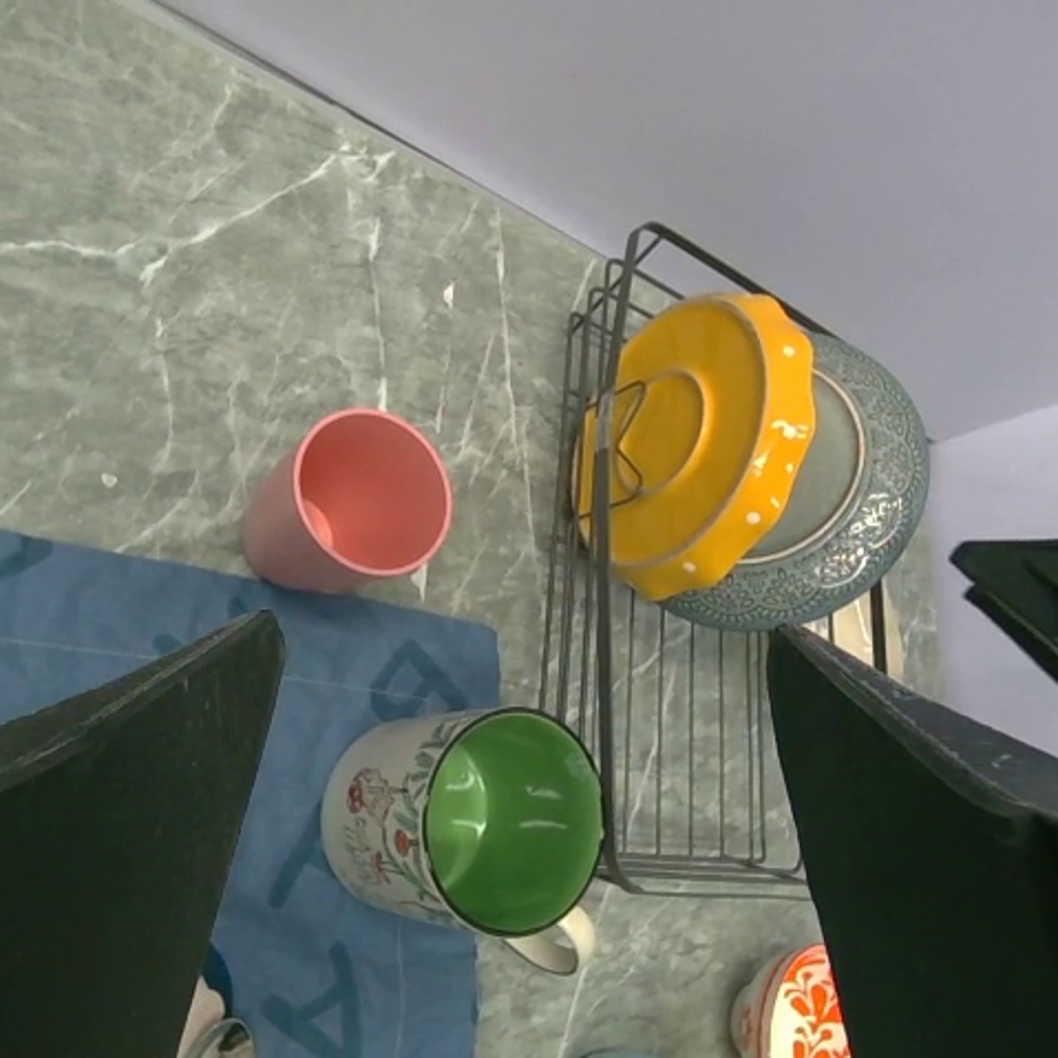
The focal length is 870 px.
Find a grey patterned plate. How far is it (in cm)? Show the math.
Position in the image: (855, 506)
Opposite edges: (752, 629), (894, 377)
Apparent size = sqrt((894 - 752)^2 + (629 - 377)^2) = 289 px
Actual size ≈ 16.9 cm
Distance from the camera = focal length * actual size / apparent size = 870 * 16.9 / 289 = 50.9 cm
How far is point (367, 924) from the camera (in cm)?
44.6
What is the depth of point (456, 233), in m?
0.60
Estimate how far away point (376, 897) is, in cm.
41.7
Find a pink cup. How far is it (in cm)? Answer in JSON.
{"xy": [350, 513], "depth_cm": 46.2}
